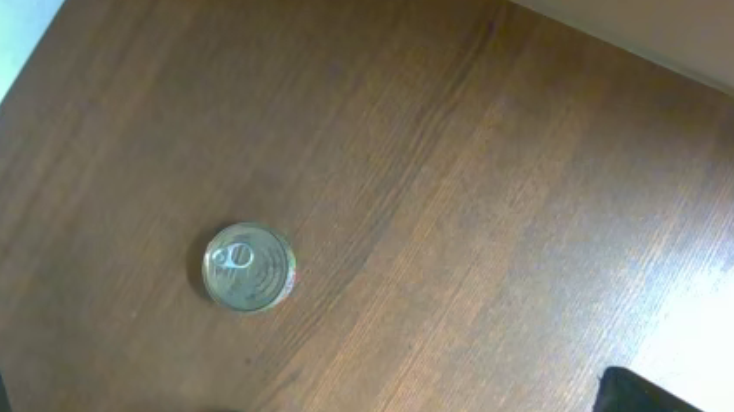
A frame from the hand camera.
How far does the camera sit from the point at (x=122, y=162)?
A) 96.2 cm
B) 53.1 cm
B) 53.1 cm
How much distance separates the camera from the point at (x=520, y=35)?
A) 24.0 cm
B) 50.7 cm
B) 50.7 cm
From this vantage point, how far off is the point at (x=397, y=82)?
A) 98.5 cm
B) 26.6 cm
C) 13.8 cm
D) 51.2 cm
D) 51.2 cm
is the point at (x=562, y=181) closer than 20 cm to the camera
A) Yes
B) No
B) No
